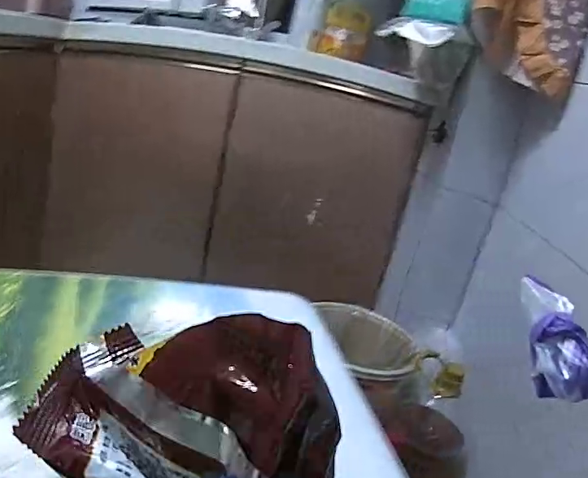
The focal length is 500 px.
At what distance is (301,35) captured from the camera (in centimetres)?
159.2

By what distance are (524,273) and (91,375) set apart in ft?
2.91

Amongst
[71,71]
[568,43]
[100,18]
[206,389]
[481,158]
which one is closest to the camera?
[206,389]

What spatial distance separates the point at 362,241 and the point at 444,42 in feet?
1.81

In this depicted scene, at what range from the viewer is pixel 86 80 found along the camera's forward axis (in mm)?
1113

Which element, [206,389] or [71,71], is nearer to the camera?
[206,389]

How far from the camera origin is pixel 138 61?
1108mm

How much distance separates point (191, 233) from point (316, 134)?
395mm

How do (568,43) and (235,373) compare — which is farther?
(568,43)

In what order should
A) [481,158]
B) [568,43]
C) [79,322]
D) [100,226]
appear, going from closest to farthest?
[79,322] < [568,43] < [481,158] < [100,226]

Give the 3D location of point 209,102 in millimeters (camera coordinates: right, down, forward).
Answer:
(-191, -328, 1145)

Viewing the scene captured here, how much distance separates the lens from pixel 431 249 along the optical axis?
1078 mm

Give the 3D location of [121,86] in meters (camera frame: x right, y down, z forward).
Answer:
(-0.400, -0.385, 1.124)

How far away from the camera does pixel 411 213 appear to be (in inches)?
46.36

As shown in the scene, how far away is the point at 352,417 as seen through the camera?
0.43 metres

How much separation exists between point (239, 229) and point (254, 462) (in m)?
1.14

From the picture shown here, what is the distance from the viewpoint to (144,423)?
0.12 meters

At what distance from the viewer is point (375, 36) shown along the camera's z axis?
1.56 meters

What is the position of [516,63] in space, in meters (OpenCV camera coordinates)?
(0.425, -0.360, 0.862)

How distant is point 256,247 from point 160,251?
0.25 metres

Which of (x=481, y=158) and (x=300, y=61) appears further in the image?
(x=300, y=61)

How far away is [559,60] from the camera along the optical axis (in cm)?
79.2
